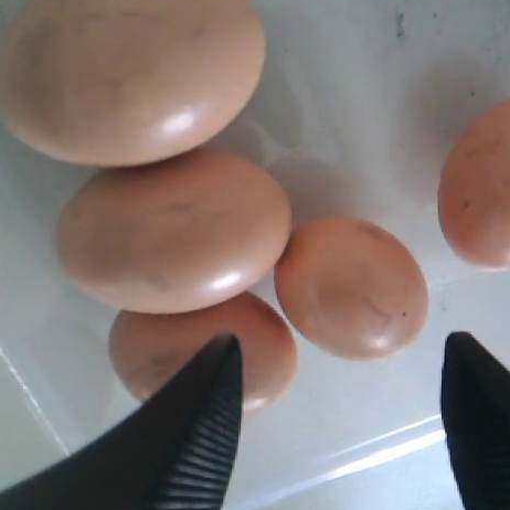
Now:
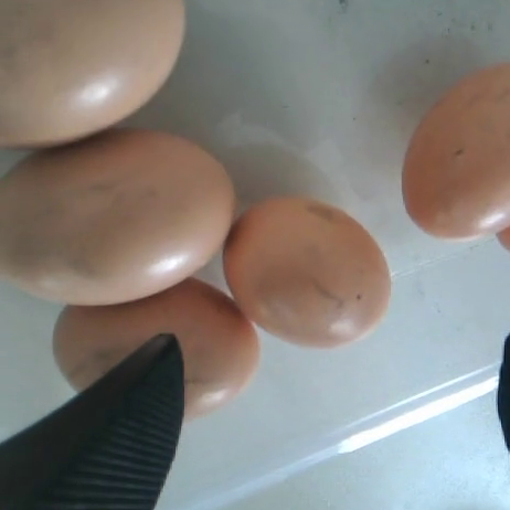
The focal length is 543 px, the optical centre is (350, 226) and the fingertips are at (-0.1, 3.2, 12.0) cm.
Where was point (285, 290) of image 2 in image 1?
[334, 305]
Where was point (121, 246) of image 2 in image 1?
[193, 261]
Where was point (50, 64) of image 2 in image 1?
[149, 96]
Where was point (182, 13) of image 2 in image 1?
[263, 49]
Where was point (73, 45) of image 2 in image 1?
[172, 79]
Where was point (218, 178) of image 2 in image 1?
[278, 199]
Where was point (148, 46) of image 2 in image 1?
[235, 80]
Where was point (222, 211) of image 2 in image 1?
[281, 230]
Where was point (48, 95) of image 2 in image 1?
[144, 123]
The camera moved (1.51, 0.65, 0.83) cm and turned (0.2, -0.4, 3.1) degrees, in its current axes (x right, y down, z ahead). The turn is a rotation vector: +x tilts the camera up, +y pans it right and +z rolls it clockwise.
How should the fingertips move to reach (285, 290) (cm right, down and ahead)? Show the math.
Same point in image 1: (334, 305)
Lens distortion: small
Corrected for the turn = (334, 305) rotated by (-0.2, 0.4, -3.1) degrees = (342, 308)
Shift in x = 342 - 285 = 57 px
Pixels from centre = 342 - 350 = -8 px
Depth = (focal length × move right - pixels from centre × move ahead) / shift = (543 × 1.51 - (-8) × 0.83) / 57 = (819.93 - (-6.64)) / 57 = 826.57 / 57 = 14.5 cm
Right of the camera = (x - centre x) × depth / focal length = (285 - 350) × 14.5 / 543 = -1.7 cm
Down from the camera = (y - centre y) × depth / focal length = (290 - 226) × 14.5 / 543 = 1.7 cm
Offset = (right, down, depth) - fingertips = (-1.7, 1.7, 14.5) - (-0.1, 3.2, 12.0) = (-1.6, -1.5, 2.5) cm
Is that point where the fingertips would close? no
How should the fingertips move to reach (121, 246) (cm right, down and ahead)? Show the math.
Same point in image 1: (193, 261)
Lens distortion: small
Corrected for the turn = (193, 261) rotated by (-0.2, 0.4, -3.1) degrees = (199, 271)
Shift in x = 199 - 121 = 78 px
Pixels from centre = 199 - 350 = -151 px
Depth = (focal length × move right - pixels from centre × move ahead) / shift = (543 × 1.51 - (-151) × 0.83) / 78 = (819.93 - (-125.33)) / 78 = 945.26 / 78 = 12.1 cm
Right of the camera = (x - centre x) × depth / focal length = (121 - 350) × 12.1 / 543 = -5.1 cm
Down from the camera = (y - centre y) × depth / focal length = (246 - 226) × 12.1 / 543 = 0.4 cm
Offset = (right, down, depth) - fingertips = (-5.1, 0.4, 12.1) - (-0.1, 3.2, 12.0) = (-5.0, -2.8, 0.1) cm
Is that point where the fingertips would close? no
